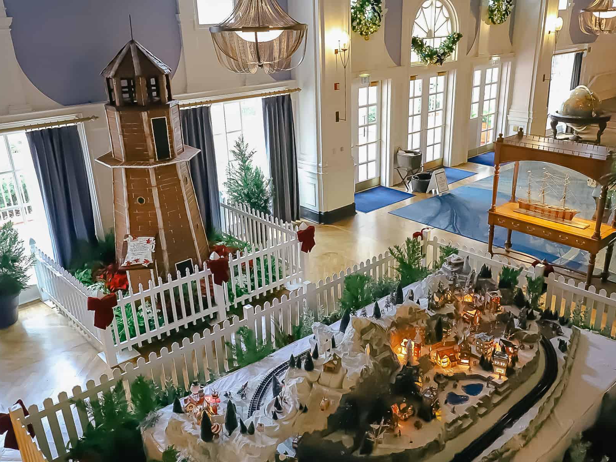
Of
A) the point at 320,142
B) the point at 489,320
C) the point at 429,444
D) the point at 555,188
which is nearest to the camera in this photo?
the point at 429,444

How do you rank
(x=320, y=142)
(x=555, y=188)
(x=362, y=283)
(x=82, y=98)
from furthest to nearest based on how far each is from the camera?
(x=555, y=188) → (x=320, y=142) → (x=82, y=98) → (x=362, y=283)

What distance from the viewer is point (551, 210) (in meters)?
6.94

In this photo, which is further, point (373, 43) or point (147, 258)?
point (373, 43)

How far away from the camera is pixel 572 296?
5.06 meters

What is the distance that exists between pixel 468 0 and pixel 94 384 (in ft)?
34.0

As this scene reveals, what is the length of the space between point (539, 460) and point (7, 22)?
6592 millimetres

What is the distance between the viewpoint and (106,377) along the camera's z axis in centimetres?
390

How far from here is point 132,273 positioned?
6131 mm

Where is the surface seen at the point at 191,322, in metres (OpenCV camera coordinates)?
(-1.39, 1.10, 6.16)

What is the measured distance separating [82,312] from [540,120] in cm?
1166

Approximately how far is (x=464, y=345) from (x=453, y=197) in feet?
21.1

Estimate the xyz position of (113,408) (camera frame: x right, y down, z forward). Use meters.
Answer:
(-1.40, 1.28, 3.72)

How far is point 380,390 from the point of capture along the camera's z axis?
3.51 m

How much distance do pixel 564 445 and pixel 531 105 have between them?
421 inches

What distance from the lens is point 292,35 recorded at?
13.0ft

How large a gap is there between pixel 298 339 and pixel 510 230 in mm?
4248

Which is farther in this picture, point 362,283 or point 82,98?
point 82,98

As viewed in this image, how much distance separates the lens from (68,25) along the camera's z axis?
612 cm

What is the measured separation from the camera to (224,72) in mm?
7587

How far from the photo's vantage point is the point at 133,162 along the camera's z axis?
5757mm

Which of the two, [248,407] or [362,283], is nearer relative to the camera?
[248,407]

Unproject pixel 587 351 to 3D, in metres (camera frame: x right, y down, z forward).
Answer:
(2.38, 1.03, 4.32)
